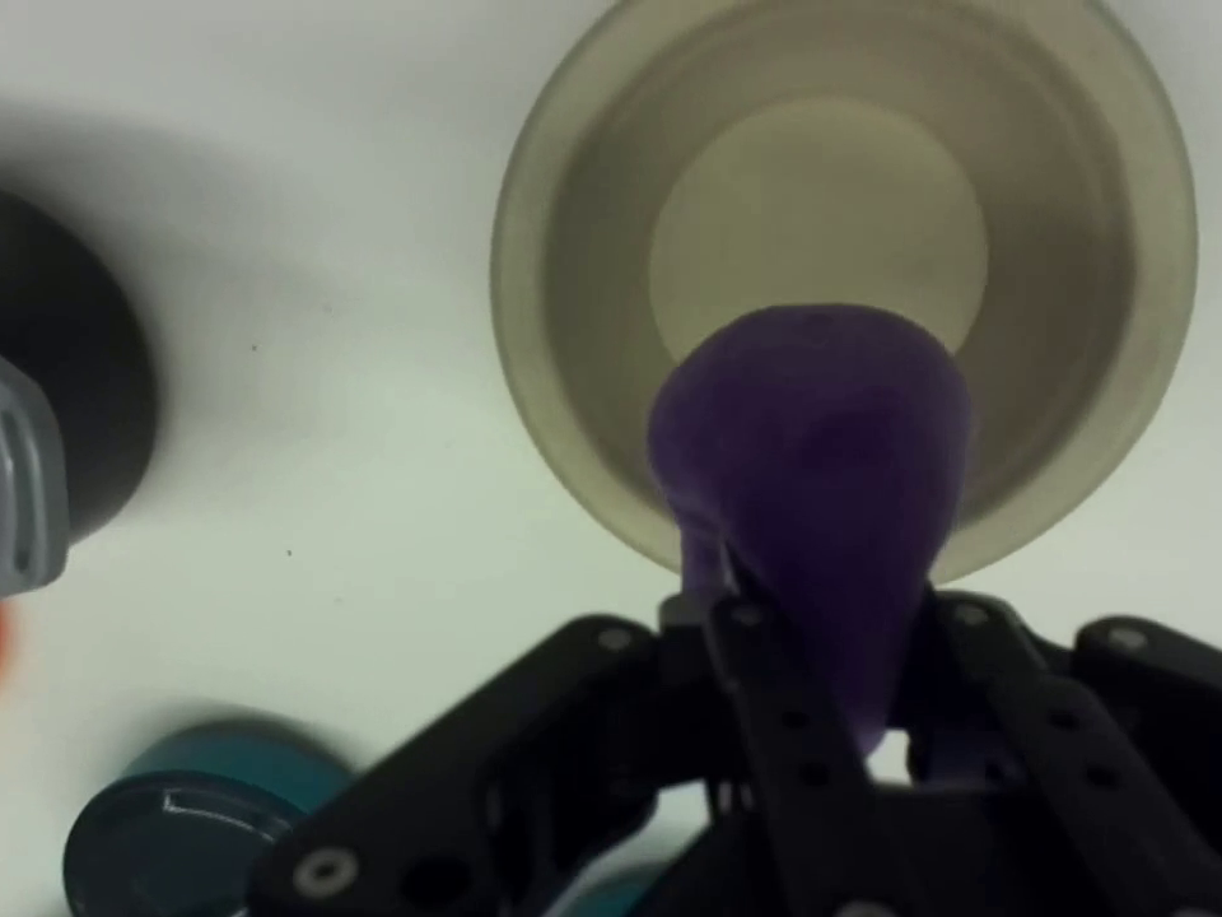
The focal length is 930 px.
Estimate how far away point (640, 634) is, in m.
0.12
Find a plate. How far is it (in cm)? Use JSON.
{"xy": [821, 191], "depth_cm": 23.8}
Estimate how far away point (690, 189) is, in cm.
24.2
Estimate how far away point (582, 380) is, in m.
0.24
